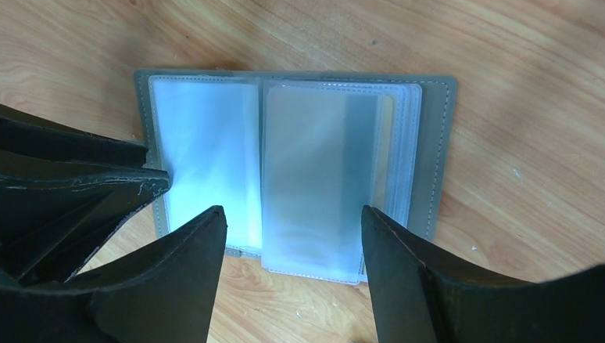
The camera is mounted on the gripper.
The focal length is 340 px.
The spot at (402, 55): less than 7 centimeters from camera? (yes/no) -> no
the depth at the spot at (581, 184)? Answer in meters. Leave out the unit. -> 0.14
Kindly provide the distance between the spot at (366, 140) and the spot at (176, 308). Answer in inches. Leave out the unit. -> 4
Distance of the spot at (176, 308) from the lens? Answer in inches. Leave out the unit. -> 3
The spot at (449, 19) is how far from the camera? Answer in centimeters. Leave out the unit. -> 14
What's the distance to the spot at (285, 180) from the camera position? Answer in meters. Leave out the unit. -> 0.16
